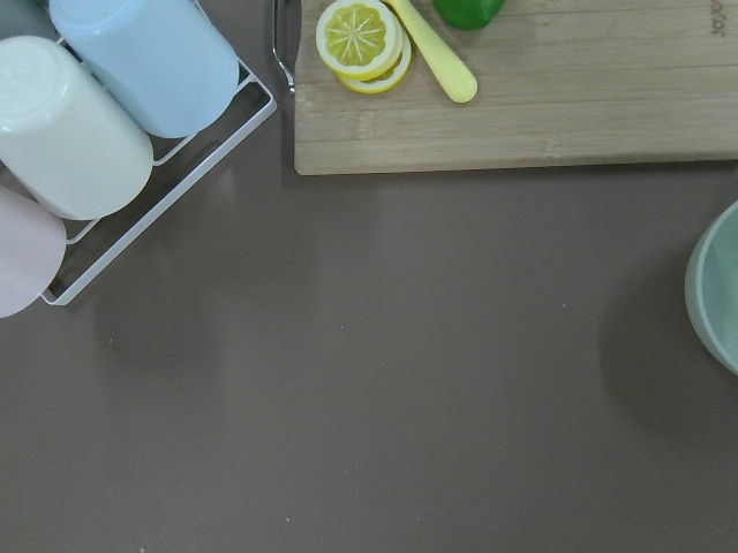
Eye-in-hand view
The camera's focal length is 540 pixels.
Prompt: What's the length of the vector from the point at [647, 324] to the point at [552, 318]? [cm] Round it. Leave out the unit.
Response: 7

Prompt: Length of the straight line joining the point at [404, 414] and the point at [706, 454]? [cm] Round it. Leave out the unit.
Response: 21

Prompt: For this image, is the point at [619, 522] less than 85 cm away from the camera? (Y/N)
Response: Y

